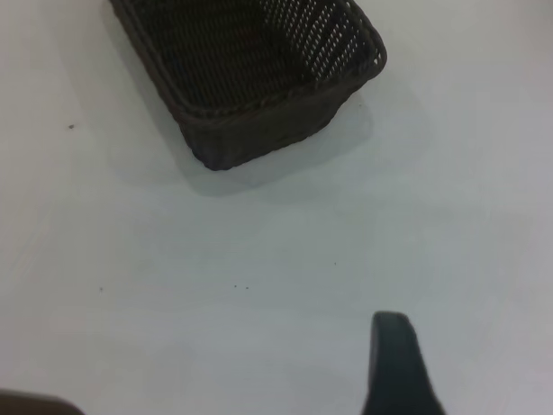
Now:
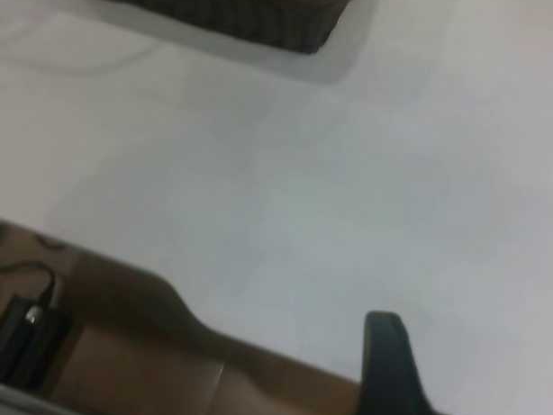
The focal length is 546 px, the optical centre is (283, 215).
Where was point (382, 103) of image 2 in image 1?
[261, 192]
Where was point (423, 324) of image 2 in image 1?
[335, 390]
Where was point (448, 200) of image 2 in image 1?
[335, 269]
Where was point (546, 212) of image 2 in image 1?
[422, 265]
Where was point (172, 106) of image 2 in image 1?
[58, 225]
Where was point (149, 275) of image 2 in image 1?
[51, 398]
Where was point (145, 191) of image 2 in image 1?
[38, 312]
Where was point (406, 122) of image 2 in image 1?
[286, 206]
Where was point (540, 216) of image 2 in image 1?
[418, 269]
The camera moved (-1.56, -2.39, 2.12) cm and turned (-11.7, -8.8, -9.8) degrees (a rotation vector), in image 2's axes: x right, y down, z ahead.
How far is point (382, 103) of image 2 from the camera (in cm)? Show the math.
In image 1: (261, 192)
Lens distortion: small
Corrected for the turn = (261, 192) rotated by (11.7, 8.8, 9.8) degrees = (360, 81)
Disparity in x = 360 - 382 = -22 px
Pixels from centre = 360 - 283 = 77 px
Depth = (focal length * move right - pixels from centre * move ahead) / disparity = (546 * (-1.56) - 77 * 2.12) / (-22) = (-851.76 - 163.24) / (-22) = -1015 / (-22) = 46.1 cm
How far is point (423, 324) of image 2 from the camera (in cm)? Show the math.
In image 1: (335, 390)
Lens distortion: small
Corrected for the turn = (335, 390) rotated by (11.7, 8.8, 9.8) degrees = (396, 289)
Disparity in y = 289 - 324 = -35 px
Pixels from centre = 289 - 215 = 74 px
Depth = (focal length * move down - pixels from centre * move ahead) / disparity = (546 * (-2.39) - 74 * 2.12) / (-35) = (-1304.94 - 156.88) / (-35) = -1461.82 / (-35) = 41.8 cm
